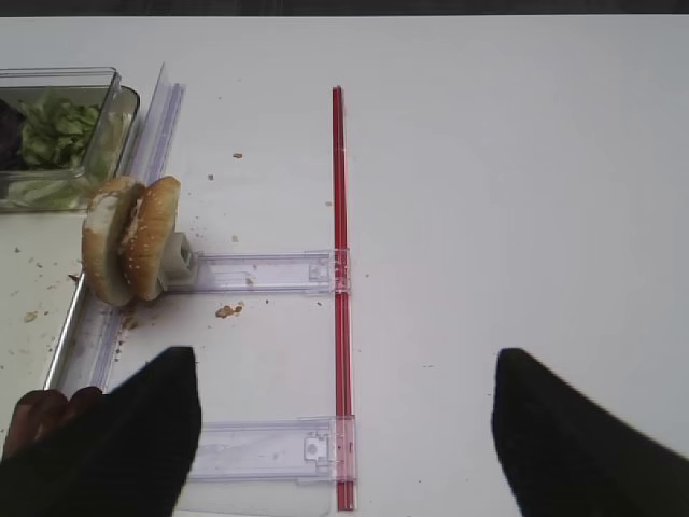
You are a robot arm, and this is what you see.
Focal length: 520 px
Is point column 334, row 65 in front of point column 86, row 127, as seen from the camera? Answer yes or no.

No.

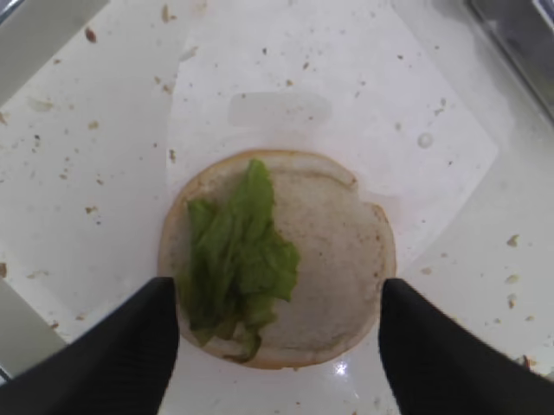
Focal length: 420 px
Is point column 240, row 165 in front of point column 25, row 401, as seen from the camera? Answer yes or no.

No.

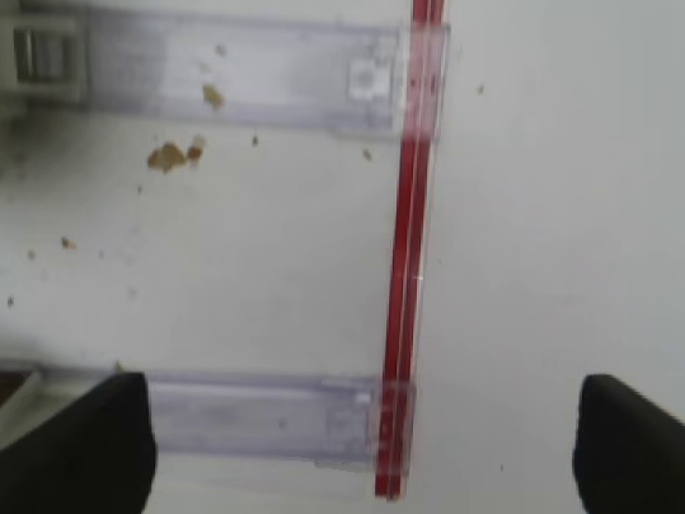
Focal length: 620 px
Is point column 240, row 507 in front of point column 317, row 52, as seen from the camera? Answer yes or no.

No.

